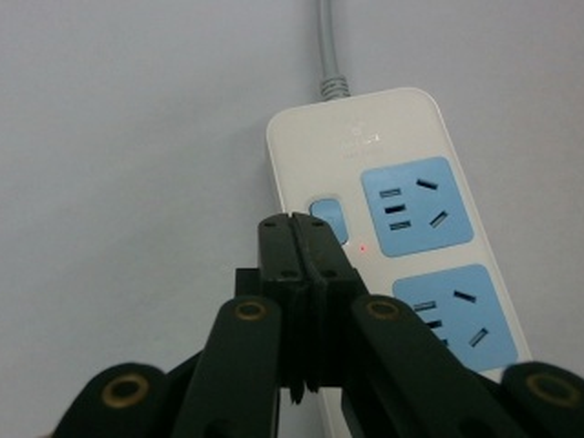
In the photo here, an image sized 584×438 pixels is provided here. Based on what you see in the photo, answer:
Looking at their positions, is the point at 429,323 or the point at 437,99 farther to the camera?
the point at 437,99

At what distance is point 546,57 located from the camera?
20.9cm

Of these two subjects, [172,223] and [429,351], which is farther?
[172,223]

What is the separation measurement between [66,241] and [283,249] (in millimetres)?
126

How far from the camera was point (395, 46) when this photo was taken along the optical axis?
0.206m

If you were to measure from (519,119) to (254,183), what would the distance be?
5.15 inches

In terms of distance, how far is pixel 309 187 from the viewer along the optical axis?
15.0 cm

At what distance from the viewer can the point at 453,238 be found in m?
0.149

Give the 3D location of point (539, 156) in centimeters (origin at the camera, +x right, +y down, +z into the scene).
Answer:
(11.4, -2.9, 19.3)

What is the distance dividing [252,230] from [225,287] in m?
0.027

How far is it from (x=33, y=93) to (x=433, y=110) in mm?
189

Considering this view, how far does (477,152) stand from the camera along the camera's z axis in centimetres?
19.2

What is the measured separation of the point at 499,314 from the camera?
0.145 metres

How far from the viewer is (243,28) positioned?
0.669ft

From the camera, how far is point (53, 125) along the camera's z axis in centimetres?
18.4

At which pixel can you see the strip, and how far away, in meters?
(409, 219), 0.148 meters

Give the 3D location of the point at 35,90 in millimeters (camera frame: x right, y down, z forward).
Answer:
(-130, -65, 189)
